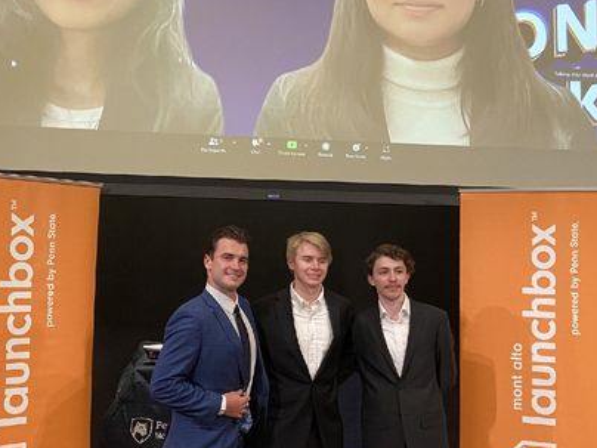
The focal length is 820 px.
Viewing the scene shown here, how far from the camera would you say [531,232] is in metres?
3.41

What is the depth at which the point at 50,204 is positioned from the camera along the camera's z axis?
3337 millimetres

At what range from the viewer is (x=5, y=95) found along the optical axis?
388cm

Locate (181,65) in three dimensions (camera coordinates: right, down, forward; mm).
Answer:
(-571, -769, 4003)

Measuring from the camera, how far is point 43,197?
3314 mm

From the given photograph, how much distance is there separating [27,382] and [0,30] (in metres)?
1.71

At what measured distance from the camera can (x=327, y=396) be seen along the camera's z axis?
2.96 meters

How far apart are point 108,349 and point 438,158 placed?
2.51 m

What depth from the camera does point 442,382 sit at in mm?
3135

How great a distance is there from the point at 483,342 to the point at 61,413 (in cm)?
175

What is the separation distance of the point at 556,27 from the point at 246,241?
86.3 inches

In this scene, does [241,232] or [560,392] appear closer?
[241,232]

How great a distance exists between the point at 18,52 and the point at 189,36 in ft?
2.66

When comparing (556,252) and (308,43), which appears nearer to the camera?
(556,252)

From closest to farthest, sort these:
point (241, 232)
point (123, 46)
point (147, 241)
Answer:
1. point (241, 232)
2. point (123, 46)
3. point (147, 241)

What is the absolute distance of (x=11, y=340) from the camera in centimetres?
321

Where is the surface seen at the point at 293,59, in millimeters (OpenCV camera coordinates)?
(-26, -812, 4070)

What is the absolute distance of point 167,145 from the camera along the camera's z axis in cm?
394

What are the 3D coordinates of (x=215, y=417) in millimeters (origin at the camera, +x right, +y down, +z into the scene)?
(-275, 638, 2727)

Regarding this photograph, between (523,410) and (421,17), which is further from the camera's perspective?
(421,17)

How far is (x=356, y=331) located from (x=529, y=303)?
2.63 feet

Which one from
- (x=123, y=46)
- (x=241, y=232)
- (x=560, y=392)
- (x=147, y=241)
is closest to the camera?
(x=241, y=232)

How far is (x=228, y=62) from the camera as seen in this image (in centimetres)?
404
